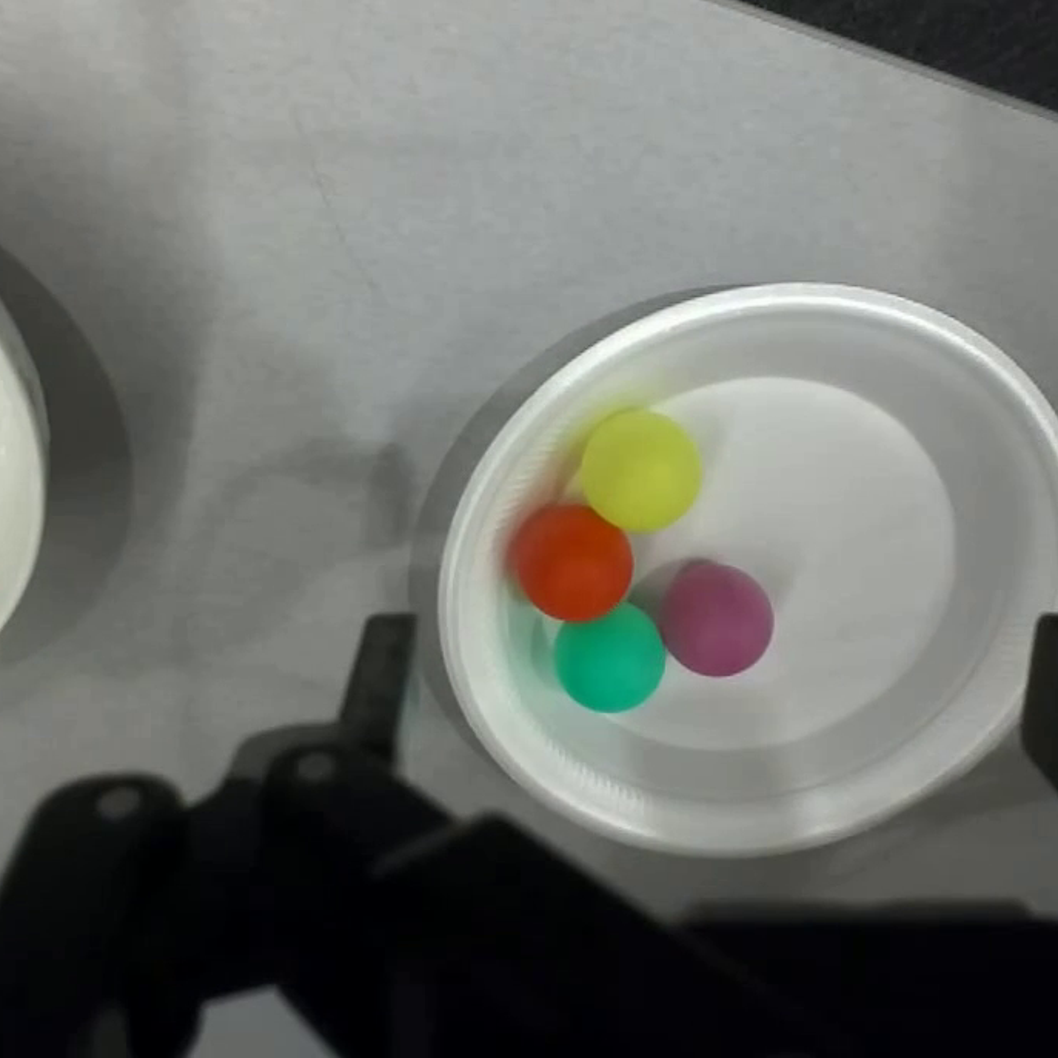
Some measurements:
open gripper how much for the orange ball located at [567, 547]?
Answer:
Approximately 4.1 cm
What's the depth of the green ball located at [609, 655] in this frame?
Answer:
Approximately 38.7 cm
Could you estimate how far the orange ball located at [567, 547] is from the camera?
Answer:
Approximately 37.4 cm
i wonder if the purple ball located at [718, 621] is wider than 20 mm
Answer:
Yes
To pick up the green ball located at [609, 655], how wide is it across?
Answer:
Approximately 3.7 cm
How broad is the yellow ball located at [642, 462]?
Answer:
Approximately 4.1 cm
